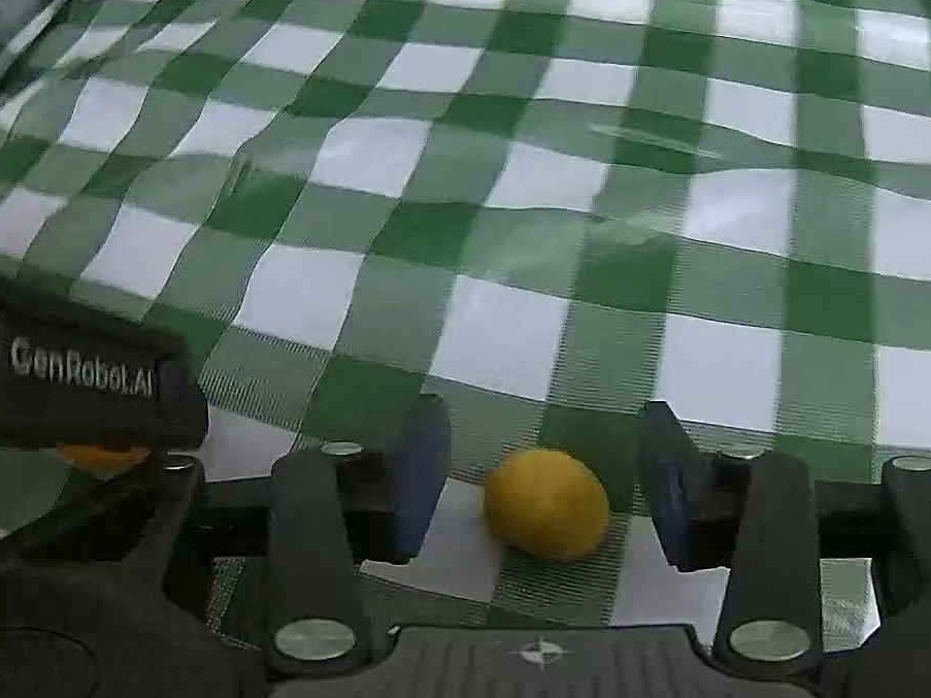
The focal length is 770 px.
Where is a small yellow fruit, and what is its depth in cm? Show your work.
Position in the image: (541, 500)
Opposite edges: (485, 482), (607, 523)
Size in the image = √((607 − 485)² + (523 − 482)²) = 129 px
True size ≈ 3.0 cm
Distance = focal length × true size ÷ size in the image = 770 × 3.0 ÷ 129 = 17.9 cm
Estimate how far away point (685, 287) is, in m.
0.224
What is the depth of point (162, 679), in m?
0.046
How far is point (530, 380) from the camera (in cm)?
20.7
